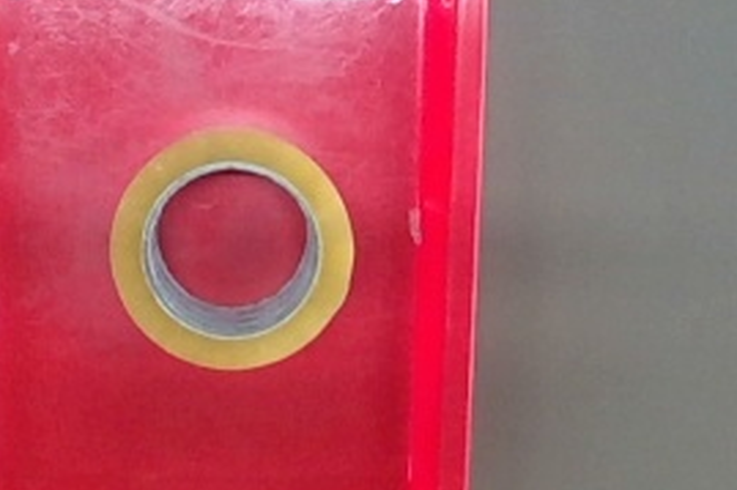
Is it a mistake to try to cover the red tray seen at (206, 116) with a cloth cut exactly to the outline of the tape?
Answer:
Yes.
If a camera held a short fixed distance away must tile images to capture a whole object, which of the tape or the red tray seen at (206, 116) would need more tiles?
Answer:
The red tray.
